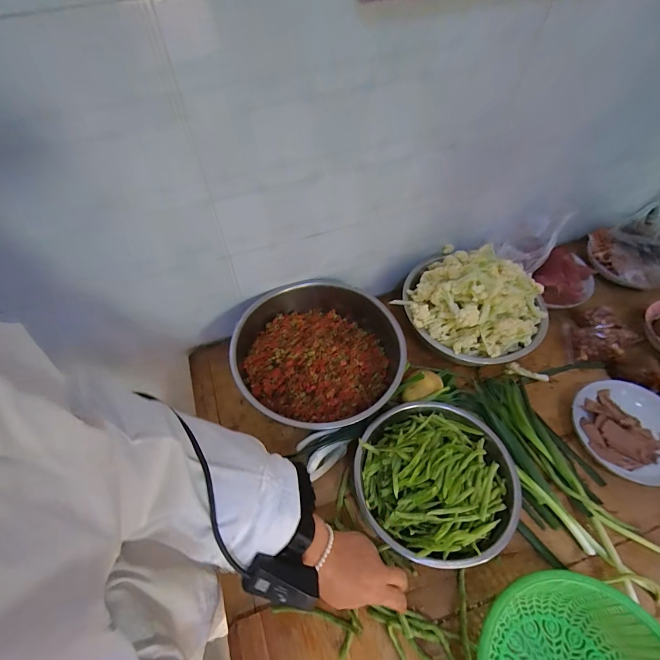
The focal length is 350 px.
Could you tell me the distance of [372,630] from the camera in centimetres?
42.4

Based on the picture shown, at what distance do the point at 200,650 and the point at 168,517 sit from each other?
312 mm

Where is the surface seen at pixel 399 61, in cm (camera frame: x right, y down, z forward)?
(8.3, -32.4, 46.0)

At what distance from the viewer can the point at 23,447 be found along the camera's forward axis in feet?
0.54

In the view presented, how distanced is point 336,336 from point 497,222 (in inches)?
16.93

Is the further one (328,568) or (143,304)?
(143,304)

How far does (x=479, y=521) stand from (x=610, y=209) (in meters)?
0.79

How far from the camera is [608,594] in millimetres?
411

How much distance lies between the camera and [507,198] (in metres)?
0.74

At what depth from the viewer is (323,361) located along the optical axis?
0.61 meters

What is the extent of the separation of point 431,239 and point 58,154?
1.981 ft

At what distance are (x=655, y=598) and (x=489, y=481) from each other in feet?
0.85

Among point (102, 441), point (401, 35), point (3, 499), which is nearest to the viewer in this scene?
point (3, 499)

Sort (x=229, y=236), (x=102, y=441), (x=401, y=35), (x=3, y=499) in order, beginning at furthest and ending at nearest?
(x=229, y=236)
(x=401, y=35)
(x=102, y=441)
(x=3, y=499)

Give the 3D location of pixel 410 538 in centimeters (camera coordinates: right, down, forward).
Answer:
(10.5, 27.6, 45.0)

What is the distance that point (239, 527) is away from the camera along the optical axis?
306 millimetres

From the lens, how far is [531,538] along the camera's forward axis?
0.49m

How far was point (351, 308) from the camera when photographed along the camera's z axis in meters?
0.72

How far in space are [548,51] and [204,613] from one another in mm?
879

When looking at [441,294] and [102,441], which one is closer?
[102,441]

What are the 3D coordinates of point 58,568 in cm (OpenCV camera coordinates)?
(-12.5, 11.0, 15.1)

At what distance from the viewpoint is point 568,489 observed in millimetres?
530

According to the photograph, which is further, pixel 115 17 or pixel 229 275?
pixel 229 275
